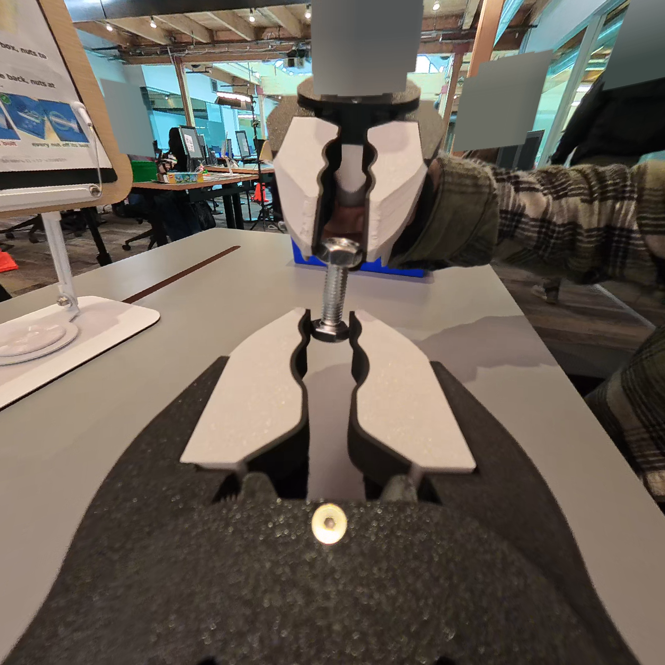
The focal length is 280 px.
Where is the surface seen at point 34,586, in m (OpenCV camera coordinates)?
(-0.158, 0.135, 0.148)

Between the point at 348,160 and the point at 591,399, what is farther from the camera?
the point at 591,399

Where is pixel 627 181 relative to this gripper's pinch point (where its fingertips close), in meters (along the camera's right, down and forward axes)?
(0.274, -0.130, 0.114)

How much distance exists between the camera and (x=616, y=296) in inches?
93.21

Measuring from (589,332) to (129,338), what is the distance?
244.3cm

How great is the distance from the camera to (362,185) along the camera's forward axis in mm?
182

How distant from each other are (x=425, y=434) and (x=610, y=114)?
2162 millimetres

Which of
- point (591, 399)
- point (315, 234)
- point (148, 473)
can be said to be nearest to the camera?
point (148, 473)

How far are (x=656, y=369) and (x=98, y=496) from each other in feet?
1.360

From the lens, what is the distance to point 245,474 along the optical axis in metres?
0.062

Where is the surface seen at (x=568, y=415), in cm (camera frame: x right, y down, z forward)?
(22.0, 7.7, 25.9)

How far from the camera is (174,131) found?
9.759 feet

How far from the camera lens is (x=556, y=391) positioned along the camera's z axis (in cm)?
28.7

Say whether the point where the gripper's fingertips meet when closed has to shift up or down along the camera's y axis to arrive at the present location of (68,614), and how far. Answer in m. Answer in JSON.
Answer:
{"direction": "down", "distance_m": 0.052}

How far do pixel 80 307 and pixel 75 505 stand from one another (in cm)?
32.4

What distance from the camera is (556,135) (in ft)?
12.990

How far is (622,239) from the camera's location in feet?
0.873

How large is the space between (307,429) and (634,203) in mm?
369

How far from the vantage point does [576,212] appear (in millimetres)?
253

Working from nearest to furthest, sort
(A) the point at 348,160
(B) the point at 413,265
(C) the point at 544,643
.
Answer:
(C) the point at 544,643
(A) the point at 348,160
(B) the point at 413,265

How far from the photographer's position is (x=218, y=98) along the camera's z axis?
2.606 m

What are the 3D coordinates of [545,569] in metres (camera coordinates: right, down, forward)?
(0.037, 0.041, 0.048)

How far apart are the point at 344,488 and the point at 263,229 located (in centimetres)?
380.4

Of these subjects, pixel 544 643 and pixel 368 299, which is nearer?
pixel 544 643

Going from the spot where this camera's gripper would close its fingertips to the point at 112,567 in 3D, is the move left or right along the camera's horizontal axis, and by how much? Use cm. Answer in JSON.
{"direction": "left", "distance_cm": 3.6}

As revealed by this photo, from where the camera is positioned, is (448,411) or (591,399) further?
(591,399)

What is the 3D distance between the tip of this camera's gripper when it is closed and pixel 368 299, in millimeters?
321
